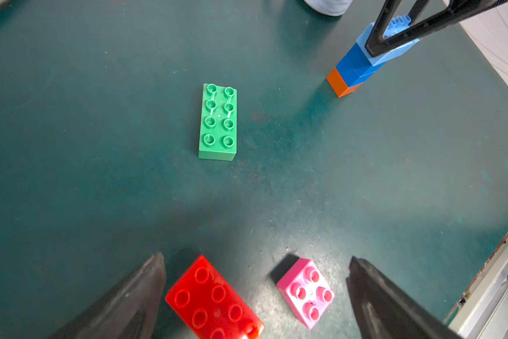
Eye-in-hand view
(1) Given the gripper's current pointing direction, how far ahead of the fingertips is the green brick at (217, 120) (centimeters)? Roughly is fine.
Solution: 11 centimeters
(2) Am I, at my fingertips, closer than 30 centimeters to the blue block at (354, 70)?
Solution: Yes
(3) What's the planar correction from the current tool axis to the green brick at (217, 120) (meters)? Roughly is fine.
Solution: Left 0.04 meters, up 0.04 meters
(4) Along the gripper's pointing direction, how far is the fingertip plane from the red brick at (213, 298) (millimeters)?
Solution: 12 millimeters
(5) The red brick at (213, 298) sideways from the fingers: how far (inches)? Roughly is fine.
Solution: Left 1 inch
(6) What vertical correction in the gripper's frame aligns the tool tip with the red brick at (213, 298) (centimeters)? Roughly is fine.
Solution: Down 4 centimeters
